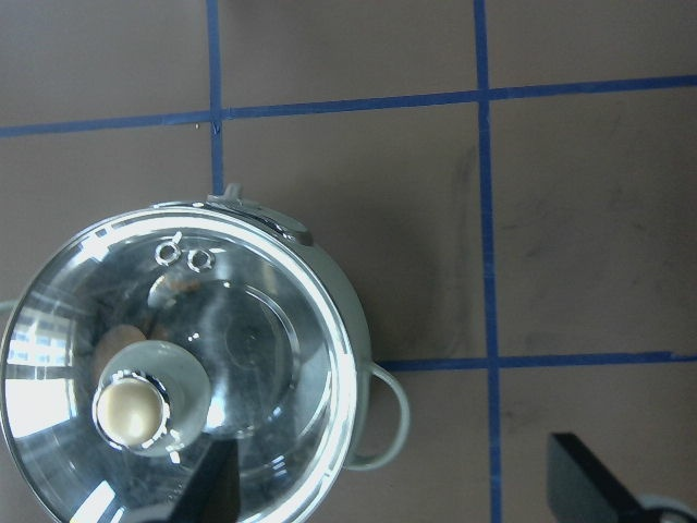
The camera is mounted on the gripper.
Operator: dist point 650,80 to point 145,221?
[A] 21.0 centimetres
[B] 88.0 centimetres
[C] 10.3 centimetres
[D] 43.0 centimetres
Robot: D
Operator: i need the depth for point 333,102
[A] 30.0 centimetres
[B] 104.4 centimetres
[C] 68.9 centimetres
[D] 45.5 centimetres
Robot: D
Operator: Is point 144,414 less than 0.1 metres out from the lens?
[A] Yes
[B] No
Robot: B
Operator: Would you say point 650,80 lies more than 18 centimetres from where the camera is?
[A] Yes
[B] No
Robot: A
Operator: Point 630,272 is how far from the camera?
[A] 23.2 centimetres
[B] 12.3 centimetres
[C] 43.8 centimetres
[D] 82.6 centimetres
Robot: C
